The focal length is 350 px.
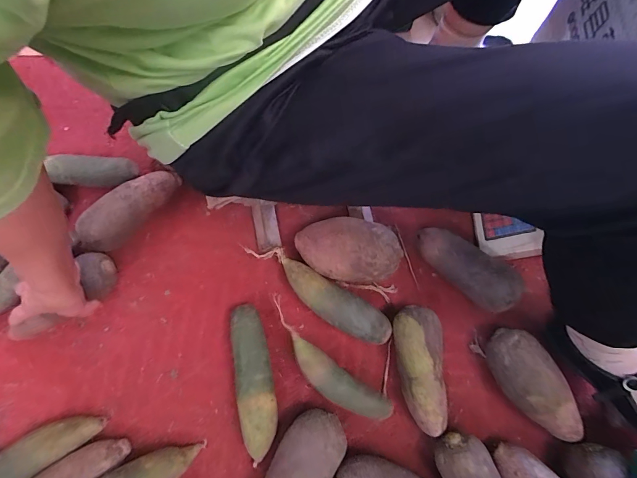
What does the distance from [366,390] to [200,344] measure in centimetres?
26.6

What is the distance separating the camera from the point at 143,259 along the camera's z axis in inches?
23.42

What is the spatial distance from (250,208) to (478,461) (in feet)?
1.636

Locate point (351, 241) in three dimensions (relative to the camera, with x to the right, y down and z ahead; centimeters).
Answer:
(4.8, 0.3, 50.6)

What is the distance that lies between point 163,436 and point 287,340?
0.224 metres

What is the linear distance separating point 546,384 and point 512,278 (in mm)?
144

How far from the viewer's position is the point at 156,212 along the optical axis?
61.3 centimetres

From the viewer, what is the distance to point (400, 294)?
0.568 m

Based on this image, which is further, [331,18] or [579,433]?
[579,433]

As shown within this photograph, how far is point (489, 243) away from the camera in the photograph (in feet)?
1.862

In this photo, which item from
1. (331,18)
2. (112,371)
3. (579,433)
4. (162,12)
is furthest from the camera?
(112,371)

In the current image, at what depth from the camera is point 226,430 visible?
0.514 meters

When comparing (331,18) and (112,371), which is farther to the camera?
(112,371)

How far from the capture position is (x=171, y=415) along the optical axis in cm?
51.9

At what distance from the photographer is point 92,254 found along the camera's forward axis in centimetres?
52.0

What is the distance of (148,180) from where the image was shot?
576 millimetres

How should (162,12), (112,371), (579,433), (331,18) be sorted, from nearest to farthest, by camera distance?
(162,12)
(331,18)
(579,433)
(112,371)

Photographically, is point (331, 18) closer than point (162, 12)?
No

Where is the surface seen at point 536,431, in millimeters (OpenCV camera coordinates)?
(322, 285, 512)

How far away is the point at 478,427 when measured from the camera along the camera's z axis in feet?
1.689

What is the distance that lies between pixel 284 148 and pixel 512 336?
425 millimetres

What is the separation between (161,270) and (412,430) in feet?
1.545

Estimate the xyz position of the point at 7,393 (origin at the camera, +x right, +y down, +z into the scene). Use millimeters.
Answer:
(-474, 235, 528)
